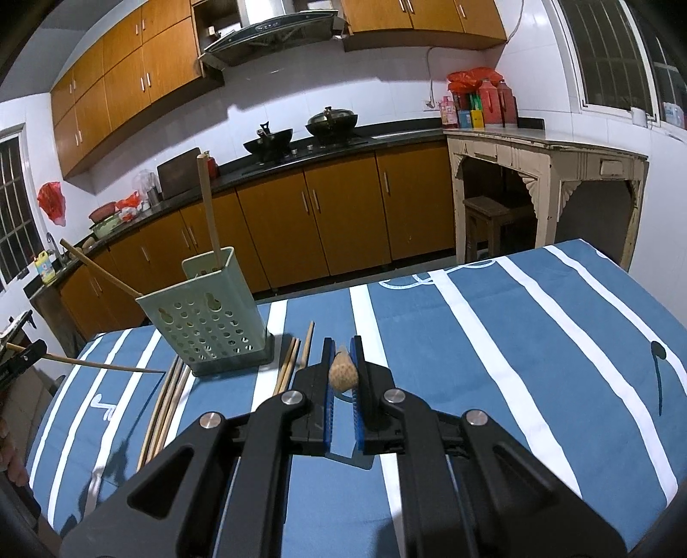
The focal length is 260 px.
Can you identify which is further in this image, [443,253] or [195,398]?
[443,253]

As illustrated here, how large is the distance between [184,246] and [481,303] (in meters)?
1.619

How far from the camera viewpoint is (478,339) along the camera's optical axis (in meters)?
0.285

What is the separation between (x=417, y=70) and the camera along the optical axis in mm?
1436

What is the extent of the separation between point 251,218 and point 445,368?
4.443ft

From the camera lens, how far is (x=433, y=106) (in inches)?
62.31

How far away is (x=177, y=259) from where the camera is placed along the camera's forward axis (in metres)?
1.460

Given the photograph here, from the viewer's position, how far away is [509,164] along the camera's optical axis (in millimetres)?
732

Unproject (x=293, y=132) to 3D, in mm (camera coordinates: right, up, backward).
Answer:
(-350, 1034, -1648)

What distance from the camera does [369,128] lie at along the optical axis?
5.462 feet

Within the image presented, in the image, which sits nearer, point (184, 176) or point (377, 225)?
point (377, 225)

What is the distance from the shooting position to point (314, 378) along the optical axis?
0.291 ft

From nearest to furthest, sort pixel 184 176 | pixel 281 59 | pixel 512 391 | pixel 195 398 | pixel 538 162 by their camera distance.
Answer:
pixel 512 391 < pixel 195 398 < pixel 538 162 < pixel 281 59 < pixel 184 176

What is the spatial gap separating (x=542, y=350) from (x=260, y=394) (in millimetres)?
337

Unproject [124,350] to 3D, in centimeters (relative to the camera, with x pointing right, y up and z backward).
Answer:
(-45.1, -14.8, -39.2)

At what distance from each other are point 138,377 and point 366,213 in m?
1.306

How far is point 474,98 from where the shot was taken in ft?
4.571
